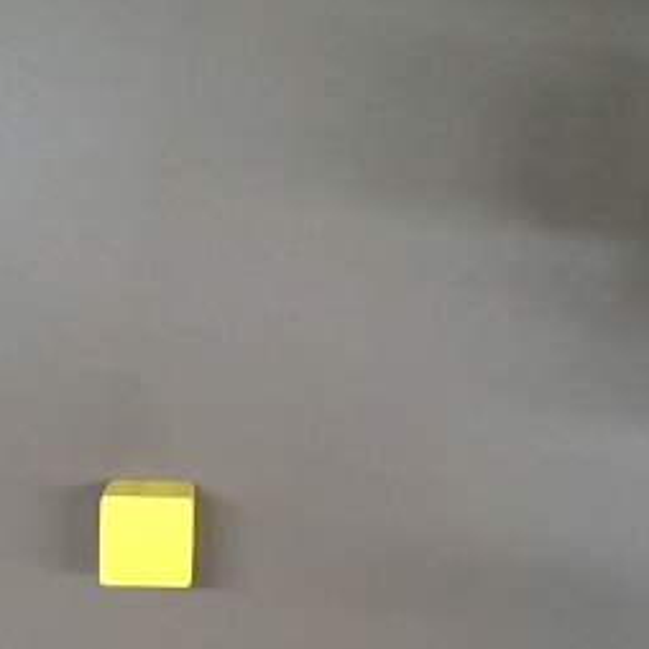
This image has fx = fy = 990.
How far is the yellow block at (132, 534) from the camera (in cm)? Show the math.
Actual size ≈ 4.9 cm
Edge pixels: (100, 534), (192, 534)
Size in pixels = 192 - 100 = 92 px
Depth = focal length × actual size / size in pixels = 990 × 4.9 / 92 = 52.7 cm
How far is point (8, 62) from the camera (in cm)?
53.7
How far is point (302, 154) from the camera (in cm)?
54.4
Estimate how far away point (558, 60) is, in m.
0.536
